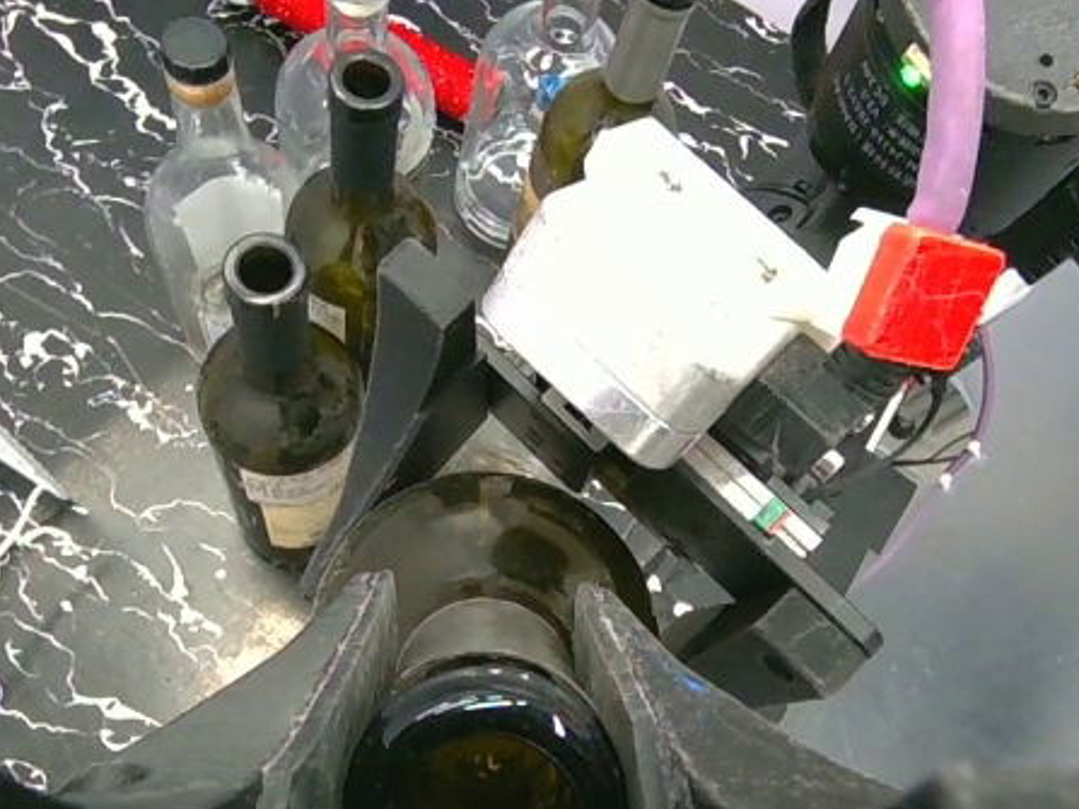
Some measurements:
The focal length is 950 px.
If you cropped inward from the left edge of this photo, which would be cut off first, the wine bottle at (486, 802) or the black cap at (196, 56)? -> The black cap.
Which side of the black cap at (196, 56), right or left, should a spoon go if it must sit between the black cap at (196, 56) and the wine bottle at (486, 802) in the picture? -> Right.
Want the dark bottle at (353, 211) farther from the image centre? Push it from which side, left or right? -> Right.
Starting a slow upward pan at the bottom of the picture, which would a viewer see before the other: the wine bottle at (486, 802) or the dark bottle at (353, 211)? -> The wine bottle.
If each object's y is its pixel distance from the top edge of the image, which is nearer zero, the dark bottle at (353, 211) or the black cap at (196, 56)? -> The black cap.
